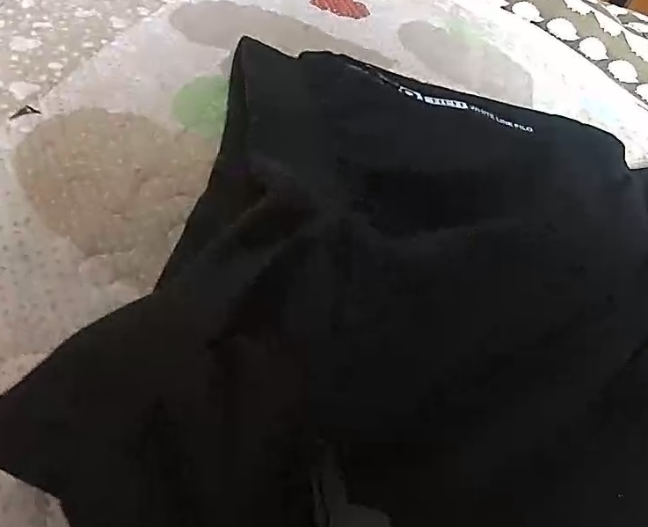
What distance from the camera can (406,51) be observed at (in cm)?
38.0

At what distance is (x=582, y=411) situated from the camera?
0.614 ft

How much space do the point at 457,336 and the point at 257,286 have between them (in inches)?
2.84

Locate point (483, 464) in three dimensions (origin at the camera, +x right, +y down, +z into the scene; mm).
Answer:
(52, 62, 158)

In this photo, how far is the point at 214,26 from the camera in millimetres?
310

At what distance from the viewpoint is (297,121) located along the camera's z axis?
24.3cm

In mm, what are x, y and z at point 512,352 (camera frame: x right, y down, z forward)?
(70, 31, 189)

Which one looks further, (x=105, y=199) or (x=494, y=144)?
(x=494, y=144)

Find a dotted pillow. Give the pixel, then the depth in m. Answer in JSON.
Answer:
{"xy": [567, 10], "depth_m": 0.575}

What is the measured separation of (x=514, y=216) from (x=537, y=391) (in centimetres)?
9.0

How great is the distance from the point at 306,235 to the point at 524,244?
10.5 cm

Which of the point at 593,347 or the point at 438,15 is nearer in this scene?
the point at 593,347

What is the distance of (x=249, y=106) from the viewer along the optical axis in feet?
0.781

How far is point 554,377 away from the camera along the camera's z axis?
0.623 ft

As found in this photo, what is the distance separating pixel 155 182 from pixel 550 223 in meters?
0.183

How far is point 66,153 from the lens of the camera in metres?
0.198

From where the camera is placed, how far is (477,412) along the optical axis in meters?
0.169

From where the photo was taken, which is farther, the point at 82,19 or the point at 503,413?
the point at 82,19
